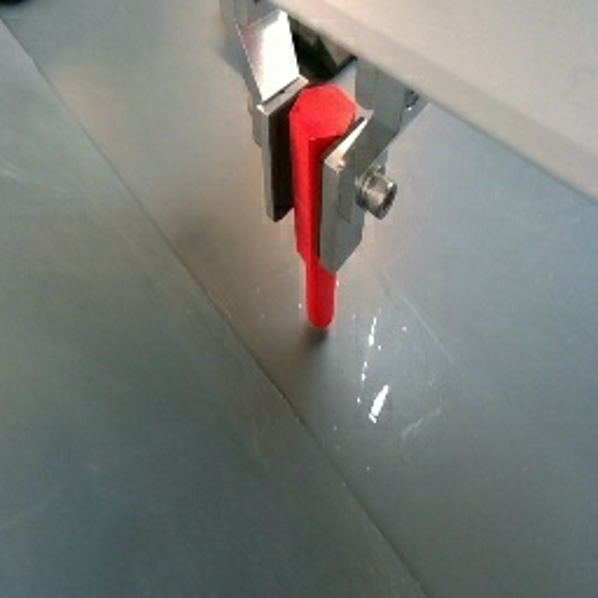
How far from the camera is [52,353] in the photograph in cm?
12.8

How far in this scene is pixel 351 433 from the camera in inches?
7.46

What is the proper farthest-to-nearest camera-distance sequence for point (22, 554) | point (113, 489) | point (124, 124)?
point (124, 124) > point (113, 489) > point (22, 554)

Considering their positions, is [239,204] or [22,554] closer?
[22,554]

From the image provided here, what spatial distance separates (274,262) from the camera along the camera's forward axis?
0.23 meters

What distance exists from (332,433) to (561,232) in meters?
0.18

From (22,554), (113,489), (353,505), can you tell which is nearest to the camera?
(22,554)

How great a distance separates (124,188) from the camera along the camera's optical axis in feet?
0.79

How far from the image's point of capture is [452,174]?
0.26m

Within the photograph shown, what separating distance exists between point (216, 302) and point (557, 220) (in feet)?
0.74

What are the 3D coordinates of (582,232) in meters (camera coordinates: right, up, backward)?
(0.190, 0.032, -0.236)

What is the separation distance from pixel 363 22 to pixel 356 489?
15.5cm

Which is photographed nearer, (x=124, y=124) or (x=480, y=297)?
(x=480, y=297)

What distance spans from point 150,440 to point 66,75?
287 mm

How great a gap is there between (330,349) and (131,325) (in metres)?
0.10

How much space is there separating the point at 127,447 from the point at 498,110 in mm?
125

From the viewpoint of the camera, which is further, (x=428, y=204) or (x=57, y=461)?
(x=428, y=204)

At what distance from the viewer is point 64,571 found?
90mm

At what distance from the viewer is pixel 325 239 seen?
0.14 meters

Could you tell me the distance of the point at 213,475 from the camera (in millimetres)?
133

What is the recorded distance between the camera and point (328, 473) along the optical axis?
168mm

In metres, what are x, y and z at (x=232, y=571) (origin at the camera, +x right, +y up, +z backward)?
(-0.019, -0.064, -0.114)

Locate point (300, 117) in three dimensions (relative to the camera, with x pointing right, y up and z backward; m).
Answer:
(0.003, 0.046, -0.124)
